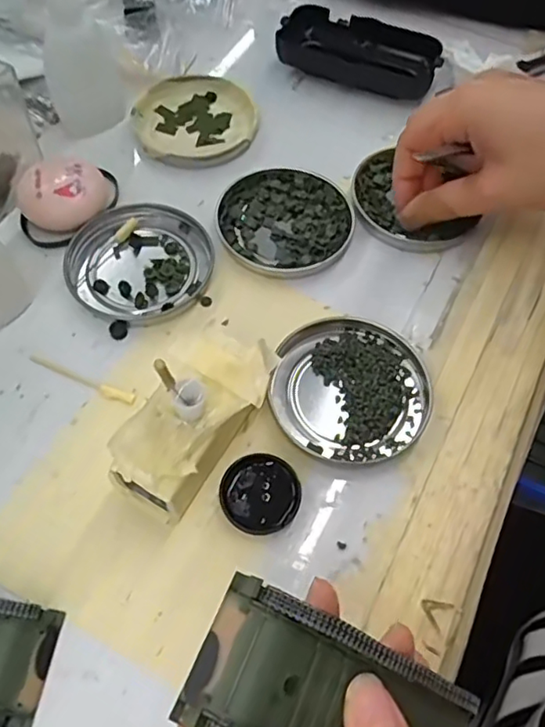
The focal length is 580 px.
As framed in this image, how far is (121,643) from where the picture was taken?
23.4 centimetres

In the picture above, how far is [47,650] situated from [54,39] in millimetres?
320

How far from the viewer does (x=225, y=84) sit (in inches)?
15.57

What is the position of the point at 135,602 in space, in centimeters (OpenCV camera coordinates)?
(-5.7, 9.9, 24.2)

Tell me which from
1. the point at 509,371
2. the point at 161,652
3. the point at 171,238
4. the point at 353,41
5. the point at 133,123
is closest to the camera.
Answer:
the point at 161,652

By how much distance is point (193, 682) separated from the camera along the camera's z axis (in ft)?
0.55

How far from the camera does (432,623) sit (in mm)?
243

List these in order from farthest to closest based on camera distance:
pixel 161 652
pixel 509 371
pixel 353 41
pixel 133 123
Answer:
pixel 353 41
pixel 133 123
pixel 509 371
pixel 161 652

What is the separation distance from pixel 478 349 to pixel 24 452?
233mm

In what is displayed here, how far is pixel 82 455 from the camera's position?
10.76 inches

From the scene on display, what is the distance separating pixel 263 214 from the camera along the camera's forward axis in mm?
349

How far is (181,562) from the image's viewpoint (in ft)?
0.83

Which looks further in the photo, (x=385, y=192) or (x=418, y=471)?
(x=385, y=192)

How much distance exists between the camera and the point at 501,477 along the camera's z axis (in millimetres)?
276

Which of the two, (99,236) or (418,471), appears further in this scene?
(99,236)

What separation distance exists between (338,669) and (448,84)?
38.0cm

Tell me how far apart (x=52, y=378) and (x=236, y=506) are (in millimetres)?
114

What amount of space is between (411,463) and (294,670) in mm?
131

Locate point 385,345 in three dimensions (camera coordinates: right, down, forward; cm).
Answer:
(6.0, -1.0, 30.7)

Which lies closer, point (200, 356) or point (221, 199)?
point (200, 356)

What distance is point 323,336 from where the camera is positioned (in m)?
0.31

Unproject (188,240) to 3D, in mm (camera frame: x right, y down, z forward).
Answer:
(-49, -71, 338)

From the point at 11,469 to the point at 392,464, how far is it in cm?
17.8
